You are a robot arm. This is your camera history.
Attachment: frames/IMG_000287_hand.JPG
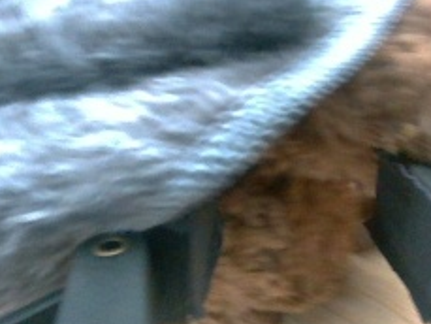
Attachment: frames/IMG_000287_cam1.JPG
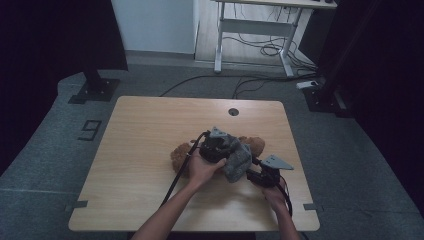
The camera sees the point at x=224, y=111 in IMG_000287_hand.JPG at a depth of 0.07 meters.
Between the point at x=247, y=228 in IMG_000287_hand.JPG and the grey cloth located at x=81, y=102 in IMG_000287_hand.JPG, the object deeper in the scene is the point at x=247, y=228 in IMG_000287_hand.JPG.
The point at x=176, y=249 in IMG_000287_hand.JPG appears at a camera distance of 0.08 meters.
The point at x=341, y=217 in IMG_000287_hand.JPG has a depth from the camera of 0.12 meters.
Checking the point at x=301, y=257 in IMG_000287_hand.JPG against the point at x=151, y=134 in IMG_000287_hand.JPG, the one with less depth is the point at x=151, y=134 in IMG_000287_hand.JPG.
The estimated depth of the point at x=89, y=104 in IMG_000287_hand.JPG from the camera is 0.08 meters.
